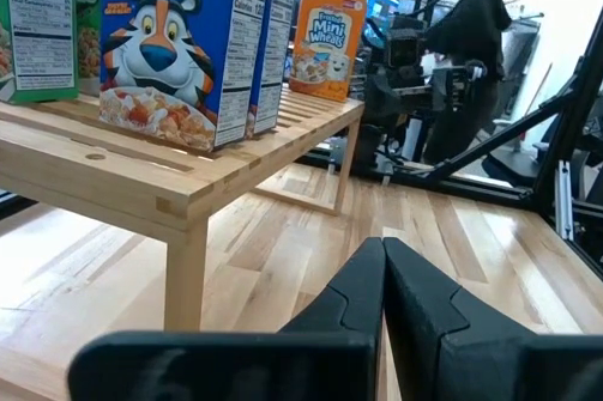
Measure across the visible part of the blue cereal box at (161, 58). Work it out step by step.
Actual size ≈ 8.1 cm
Edge pixels: (101, 58), (254, 60)
Size in the image = √((254 - 101)² + (60 - 58)²) = 153 px
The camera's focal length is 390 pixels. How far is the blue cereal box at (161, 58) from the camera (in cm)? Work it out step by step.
Depth = focal length · actual size / size in the image = 390 · 8.1 / 153 = 20.6 cm
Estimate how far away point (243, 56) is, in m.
0.218
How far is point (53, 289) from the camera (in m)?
0.327
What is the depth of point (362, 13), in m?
0.464
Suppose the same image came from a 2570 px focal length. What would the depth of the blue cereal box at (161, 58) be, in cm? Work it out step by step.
Depth = focal length · actual size / size in the image = 2570 · 8.1 / 153 = 136.1 cm
